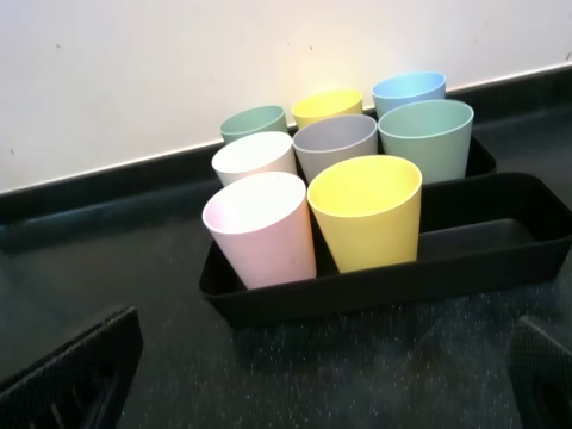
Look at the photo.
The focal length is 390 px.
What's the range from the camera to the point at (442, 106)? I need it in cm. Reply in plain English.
The distance between the lens and the point at (442, 106) is 34.9 centimeters.
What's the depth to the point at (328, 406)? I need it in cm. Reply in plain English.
Seen from the camera, the point at (328, 406) lies at a depth of 22.5 centimeters.
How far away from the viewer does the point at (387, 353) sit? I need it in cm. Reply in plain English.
From the lens, the point at (387, 353) is about 24.2 centimeters away.
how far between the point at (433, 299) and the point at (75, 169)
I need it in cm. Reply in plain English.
distance from the point at (433, 299) to the point at (75, 169) is roughly 49.1 centimeters
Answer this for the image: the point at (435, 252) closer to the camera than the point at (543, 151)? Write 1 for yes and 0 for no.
1
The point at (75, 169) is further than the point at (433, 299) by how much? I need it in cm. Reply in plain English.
The point at (75, 169) is farther from the camera than the point at (433, 299) by 27.2 centimeters.
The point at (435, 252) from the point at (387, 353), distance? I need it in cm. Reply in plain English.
The 3D distance between the point at (435, 252) and the point at (387, 353) comes to 10.0 centimeters.
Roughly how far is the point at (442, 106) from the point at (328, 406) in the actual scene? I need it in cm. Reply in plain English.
The real-world distance between the point at (442, 106) and the point at (328, 406) is approximately 27.4 centimeters.
